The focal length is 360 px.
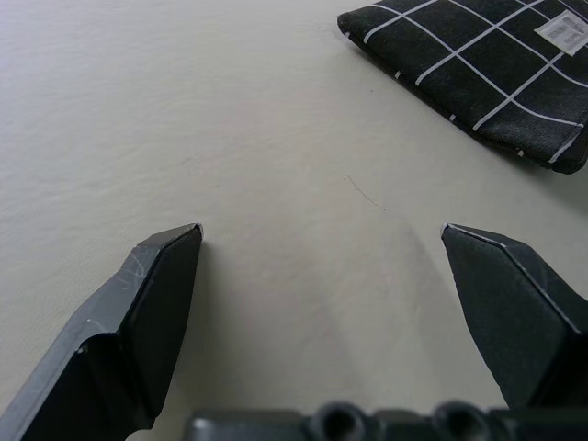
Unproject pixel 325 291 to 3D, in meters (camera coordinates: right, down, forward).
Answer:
(0.009, 0.022, 0.108)

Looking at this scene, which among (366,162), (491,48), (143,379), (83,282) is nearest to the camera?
(143,379)

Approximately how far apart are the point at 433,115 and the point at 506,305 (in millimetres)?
117

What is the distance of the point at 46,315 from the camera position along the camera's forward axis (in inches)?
3.42

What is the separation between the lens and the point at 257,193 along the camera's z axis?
12.1 centimetres

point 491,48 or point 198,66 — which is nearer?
point 198,66

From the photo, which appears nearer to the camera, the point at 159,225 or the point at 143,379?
the point at 143,379

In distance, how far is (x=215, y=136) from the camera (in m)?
0.130

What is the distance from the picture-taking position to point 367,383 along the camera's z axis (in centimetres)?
9.7

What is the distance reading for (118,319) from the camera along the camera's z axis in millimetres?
60

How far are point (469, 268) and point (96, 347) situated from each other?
0.266 ft

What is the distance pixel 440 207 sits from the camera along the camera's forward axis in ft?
0.445

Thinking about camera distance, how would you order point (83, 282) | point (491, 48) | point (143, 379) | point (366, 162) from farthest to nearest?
point (491, 48), point (366, 162), point (83, 282), point (143, 379)

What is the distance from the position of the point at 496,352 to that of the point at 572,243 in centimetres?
9.3

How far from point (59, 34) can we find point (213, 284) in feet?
0.389

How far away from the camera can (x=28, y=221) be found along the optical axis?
9.9cm

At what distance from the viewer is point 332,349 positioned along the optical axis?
0.100 meters

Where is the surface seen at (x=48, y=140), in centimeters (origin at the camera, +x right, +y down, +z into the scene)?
(-7.9, -2.5, 11.4)

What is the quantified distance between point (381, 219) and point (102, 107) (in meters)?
0.105

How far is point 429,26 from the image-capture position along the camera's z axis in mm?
183

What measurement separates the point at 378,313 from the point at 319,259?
2.4 centimetres

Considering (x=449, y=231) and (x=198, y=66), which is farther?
(x=198, y=66)

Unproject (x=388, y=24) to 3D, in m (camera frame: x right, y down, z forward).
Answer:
(0.046, -0.096, 0.179)
